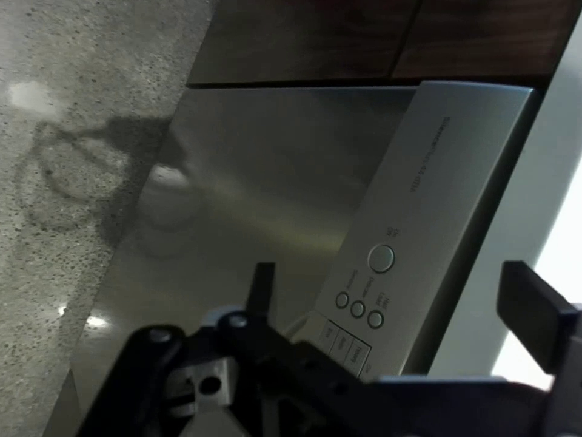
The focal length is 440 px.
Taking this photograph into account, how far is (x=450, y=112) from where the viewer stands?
1.072 ft

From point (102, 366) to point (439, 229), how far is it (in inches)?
26.32

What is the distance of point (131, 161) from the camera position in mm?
952

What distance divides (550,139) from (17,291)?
0.96 m

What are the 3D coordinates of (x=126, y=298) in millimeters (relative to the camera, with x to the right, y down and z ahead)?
(-286, 140, 784)

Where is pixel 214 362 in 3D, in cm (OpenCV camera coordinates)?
(-1.9, 3.6, 11.2)

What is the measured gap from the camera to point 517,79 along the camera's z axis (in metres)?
0.30

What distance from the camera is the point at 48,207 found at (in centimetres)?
89.4

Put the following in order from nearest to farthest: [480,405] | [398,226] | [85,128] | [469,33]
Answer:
[480,405] < [398,226] < [469,33] < [85,128]

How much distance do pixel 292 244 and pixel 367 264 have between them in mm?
128

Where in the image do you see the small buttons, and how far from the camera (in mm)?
(357, 309), 324 mm

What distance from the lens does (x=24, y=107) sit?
2.744 feet

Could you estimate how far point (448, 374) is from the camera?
27.6cm

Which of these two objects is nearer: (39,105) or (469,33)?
(469,33)

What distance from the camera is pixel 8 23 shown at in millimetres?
791

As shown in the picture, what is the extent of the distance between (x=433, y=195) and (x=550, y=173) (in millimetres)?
74

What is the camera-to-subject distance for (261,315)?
0.12m

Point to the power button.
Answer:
[381, 258]

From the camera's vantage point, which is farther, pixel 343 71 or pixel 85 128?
pixel 85 128
